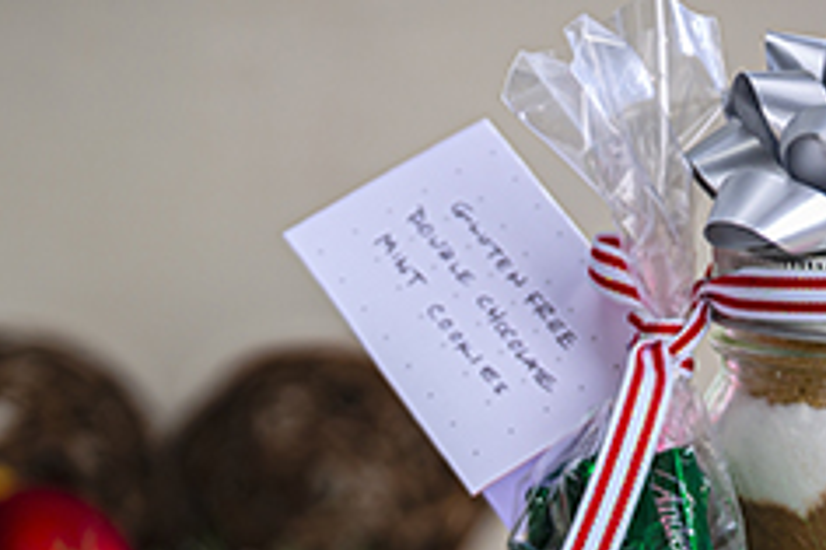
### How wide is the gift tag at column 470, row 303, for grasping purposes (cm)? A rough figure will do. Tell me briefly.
Close to 5 cm.

